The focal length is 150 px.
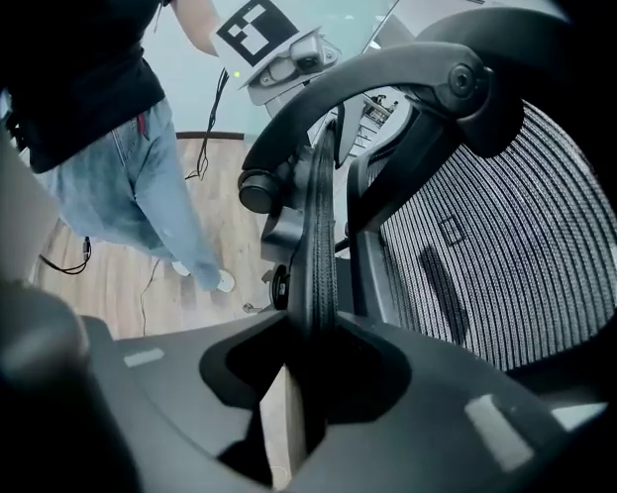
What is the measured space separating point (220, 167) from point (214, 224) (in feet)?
2.12

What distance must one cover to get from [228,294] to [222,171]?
1104 millimetres

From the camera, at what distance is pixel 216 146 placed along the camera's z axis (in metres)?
1.31

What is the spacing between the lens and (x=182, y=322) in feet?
2.27

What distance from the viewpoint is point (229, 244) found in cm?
98.0

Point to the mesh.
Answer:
(487,247)

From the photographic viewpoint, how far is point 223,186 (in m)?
1.14

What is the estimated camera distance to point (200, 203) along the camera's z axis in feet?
3.33

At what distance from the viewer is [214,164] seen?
120.3 centimetres

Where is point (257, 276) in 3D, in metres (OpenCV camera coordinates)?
(-0.343, 0.203, 0.963)

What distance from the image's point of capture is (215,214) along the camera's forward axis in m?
1.02

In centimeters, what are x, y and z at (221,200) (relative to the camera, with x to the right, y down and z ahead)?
(-71.0, -37.1, 108.6)

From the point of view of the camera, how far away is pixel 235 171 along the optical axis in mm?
1246

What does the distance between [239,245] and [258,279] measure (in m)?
0.28

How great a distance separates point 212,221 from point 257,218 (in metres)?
0.34
